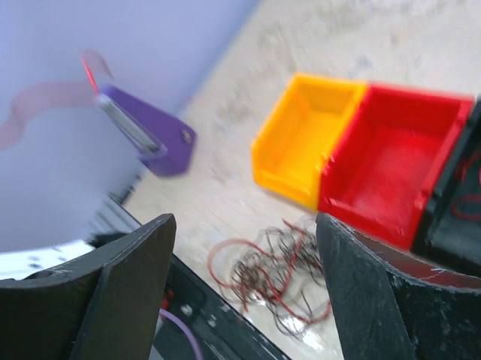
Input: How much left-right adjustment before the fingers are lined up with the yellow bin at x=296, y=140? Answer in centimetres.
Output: right by 8.6 centimetres
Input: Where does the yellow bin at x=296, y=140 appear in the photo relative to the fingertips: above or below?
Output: above
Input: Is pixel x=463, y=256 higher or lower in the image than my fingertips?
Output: lower
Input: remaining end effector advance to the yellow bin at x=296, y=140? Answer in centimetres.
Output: ~29.9 centimetres
